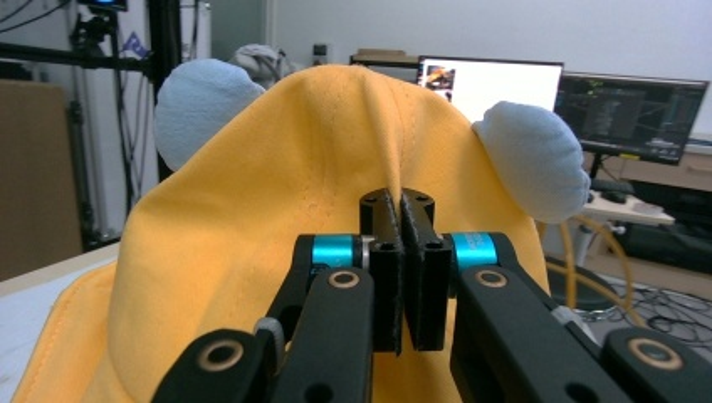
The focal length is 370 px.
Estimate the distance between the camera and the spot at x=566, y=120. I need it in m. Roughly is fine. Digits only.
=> 1.6
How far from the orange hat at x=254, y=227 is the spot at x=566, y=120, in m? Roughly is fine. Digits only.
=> 1.7
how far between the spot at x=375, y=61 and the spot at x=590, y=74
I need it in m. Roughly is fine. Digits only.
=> 1.7
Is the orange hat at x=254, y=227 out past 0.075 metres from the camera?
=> yes
